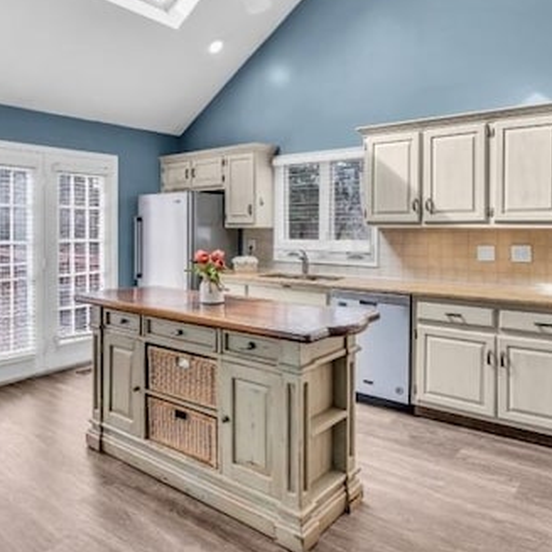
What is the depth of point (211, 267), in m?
2.982
